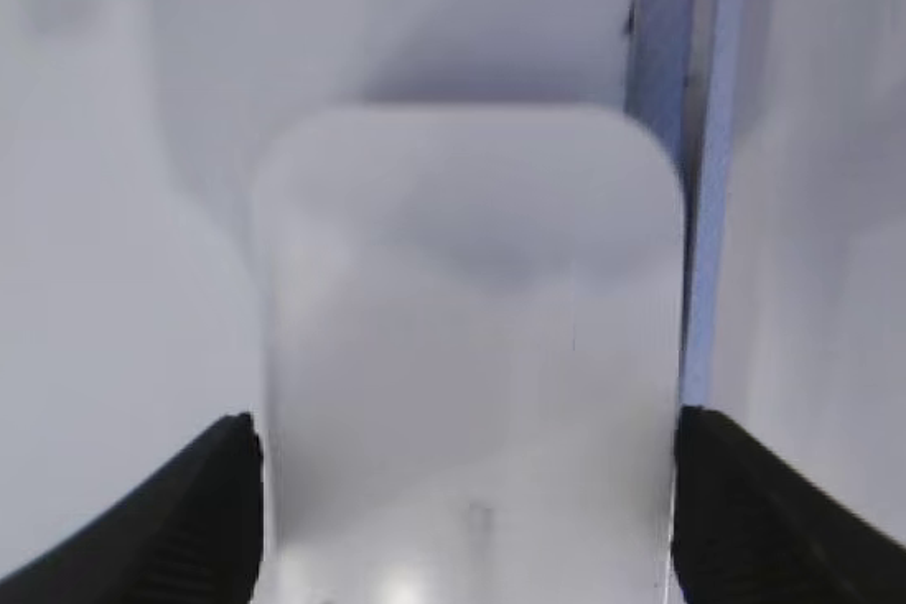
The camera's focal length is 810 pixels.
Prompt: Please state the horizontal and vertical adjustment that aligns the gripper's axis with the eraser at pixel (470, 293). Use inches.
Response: Right: 0.0 in, up: 1.0 in

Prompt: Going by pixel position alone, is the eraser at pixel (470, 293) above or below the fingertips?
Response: Above

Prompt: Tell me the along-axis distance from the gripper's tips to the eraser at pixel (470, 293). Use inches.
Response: Approx. 0.3 in

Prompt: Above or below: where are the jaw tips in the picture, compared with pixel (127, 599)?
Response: Above

